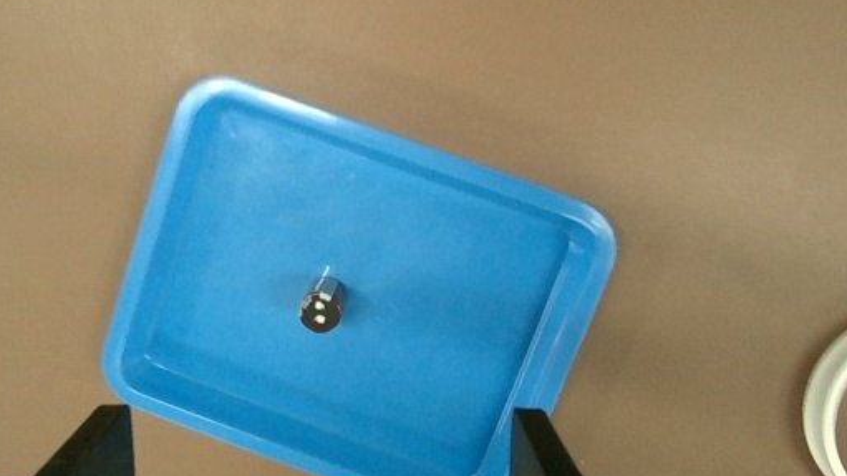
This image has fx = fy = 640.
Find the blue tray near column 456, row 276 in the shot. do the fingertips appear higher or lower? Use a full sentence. The fingertips are lower in the shot.
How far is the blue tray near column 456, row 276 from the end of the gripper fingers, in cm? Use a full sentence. The gap between the jaw tips and the blue tray is about 34.2 cm.
